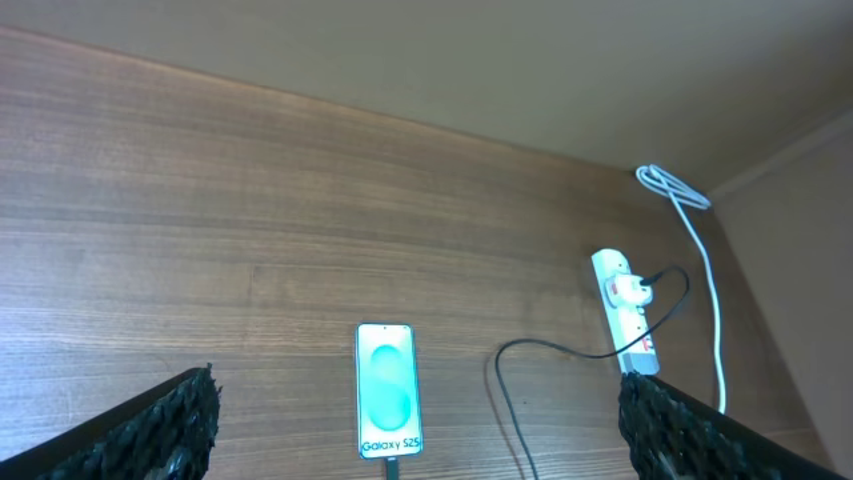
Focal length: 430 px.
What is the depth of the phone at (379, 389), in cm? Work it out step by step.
Actual span ≈ 6.9 cm
Edges: (358, 391), (417, 387)
Span in pixels = sqrt((417 - 358)^2 + (391 - 387)^2) = 59 px
Depth = focal length * actual span / span in pixels = 430 * 6.9 / 59 = 50.3 cm
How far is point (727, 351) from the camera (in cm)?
76.4
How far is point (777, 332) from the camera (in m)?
0.827
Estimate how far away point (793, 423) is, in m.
0.744
